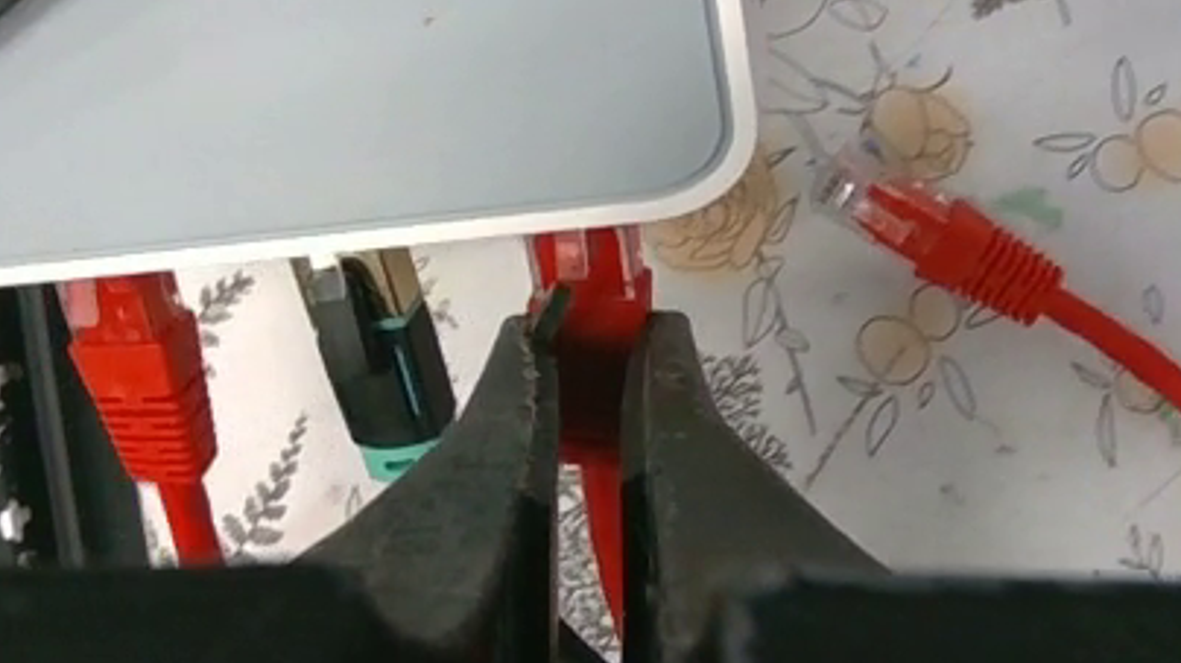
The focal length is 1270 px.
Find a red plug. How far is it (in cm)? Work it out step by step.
Pixel: (135, 331)
Edges: (107, 428), (208, 410)
Span in pixels = √((208 - 107)² + (428 - 410)²) = 103 px
Physical span ≈ 1.2 cm
Distance = focal length · physical span / span in pixels = 1270 · 1.2 / 103 = 14.8 cm
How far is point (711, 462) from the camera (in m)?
0.097
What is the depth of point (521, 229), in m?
0.125
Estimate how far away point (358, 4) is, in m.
0.119
